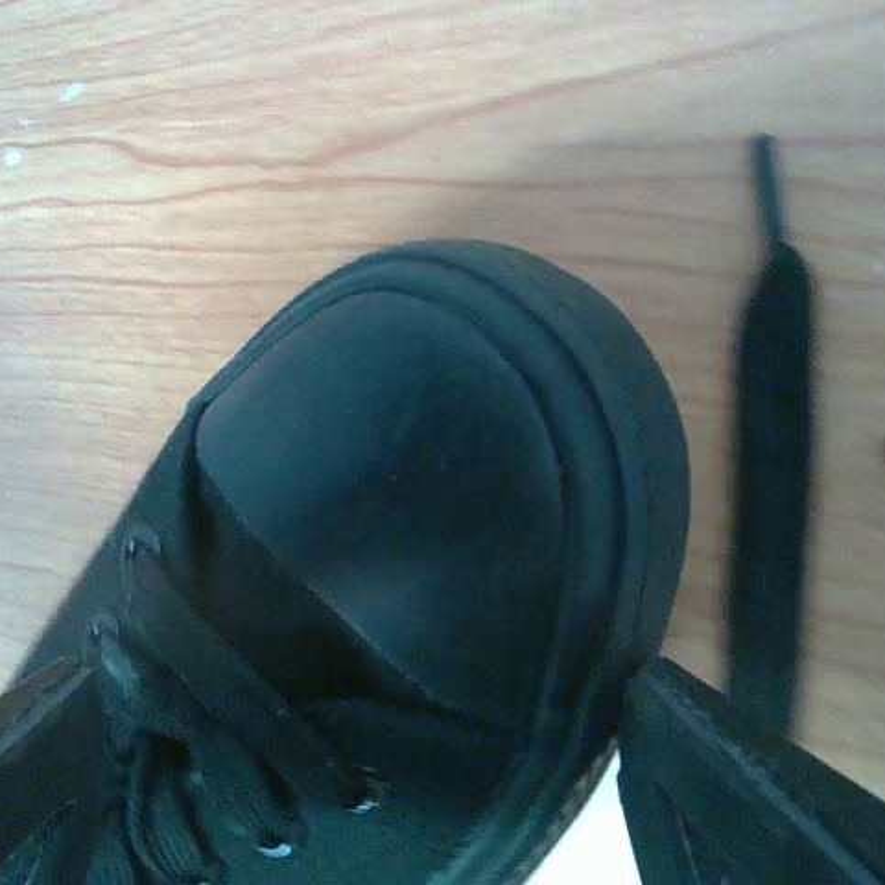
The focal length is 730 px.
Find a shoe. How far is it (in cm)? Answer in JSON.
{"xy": [371, 607], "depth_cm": 10.1}
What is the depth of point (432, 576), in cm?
9.8
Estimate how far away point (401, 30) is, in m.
0.140
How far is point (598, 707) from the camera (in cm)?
9.6
